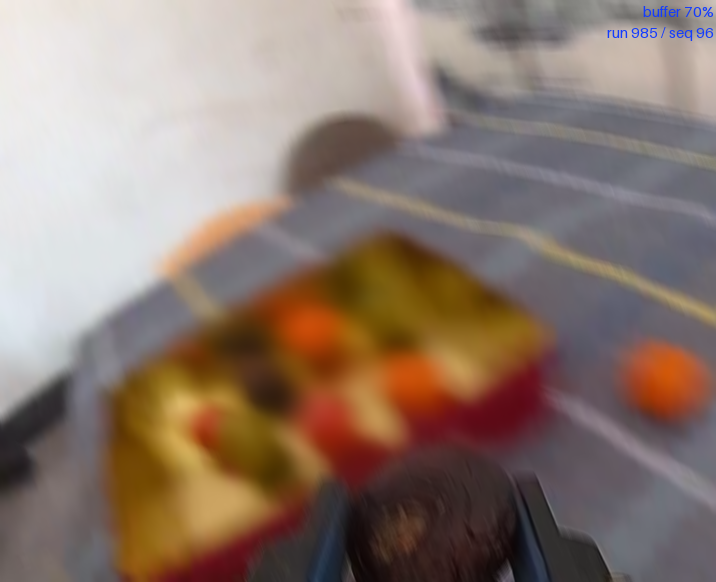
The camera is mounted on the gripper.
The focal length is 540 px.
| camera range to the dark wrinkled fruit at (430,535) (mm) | 92 |
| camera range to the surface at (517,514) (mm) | 94 |
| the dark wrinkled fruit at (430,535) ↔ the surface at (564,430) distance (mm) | 181 |
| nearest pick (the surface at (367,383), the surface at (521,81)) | surface at (367,383) |
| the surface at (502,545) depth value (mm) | 90 |
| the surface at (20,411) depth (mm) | 1618 |
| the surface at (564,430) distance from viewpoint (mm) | 248 |
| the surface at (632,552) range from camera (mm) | 181 |
